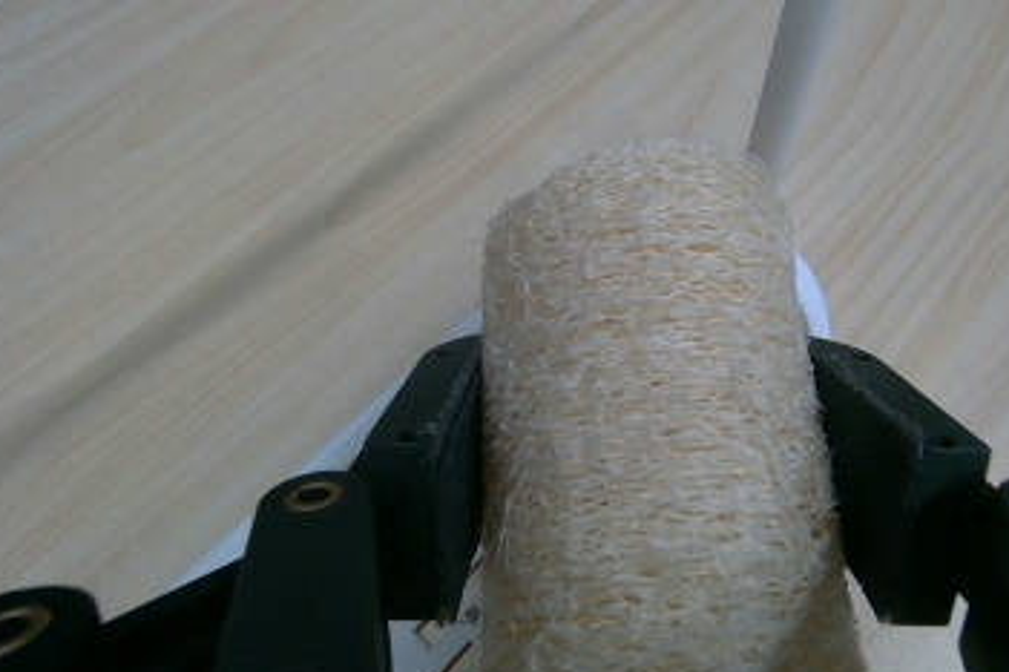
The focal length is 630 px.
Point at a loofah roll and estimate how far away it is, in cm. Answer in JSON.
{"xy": [662, 561], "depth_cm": 5.7}
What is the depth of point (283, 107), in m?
0.181
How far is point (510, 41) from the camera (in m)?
0.192
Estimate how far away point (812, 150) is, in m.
0.171
